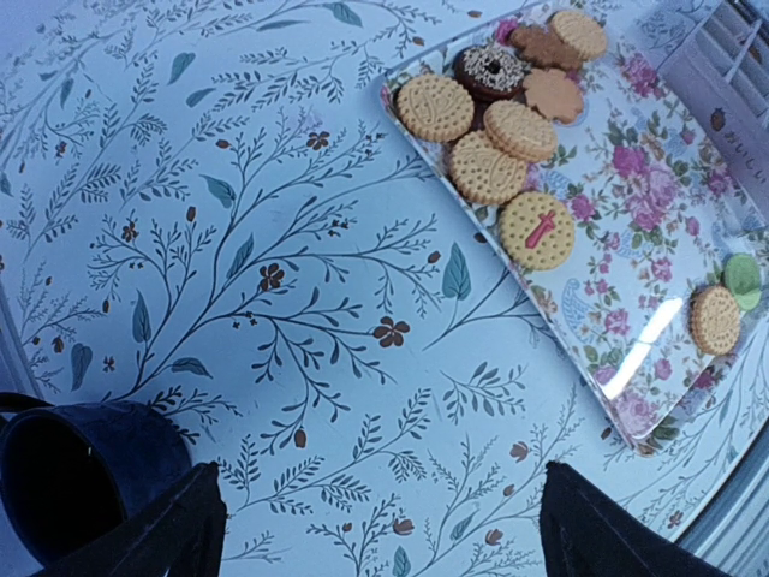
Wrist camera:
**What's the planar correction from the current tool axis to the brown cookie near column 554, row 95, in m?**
To center the brown cookie near column 554, row 95 on the tool axis, the gripper moves 0.114 m right and 0.098 m up.

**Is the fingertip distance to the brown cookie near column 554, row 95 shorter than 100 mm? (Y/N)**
N.

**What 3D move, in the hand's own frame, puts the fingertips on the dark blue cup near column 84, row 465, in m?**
The TCP reaches the dark blue cup near column 84, row 465 after a tool-frame translation of 0.162 m left, 0.075 m down and 0.046 m forward.

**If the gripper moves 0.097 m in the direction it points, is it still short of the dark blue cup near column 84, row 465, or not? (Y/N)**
N.

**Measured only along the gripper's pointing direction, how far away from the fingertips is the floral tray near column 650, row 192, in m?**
About 0.183 m along the axis.

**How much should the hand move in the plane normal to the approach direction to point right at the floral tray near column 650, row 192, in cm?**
Aligning the claw with the floral tray near column 650, row 192 in the end effector's frame takes 18.8 cm right and 4.1 cm up.

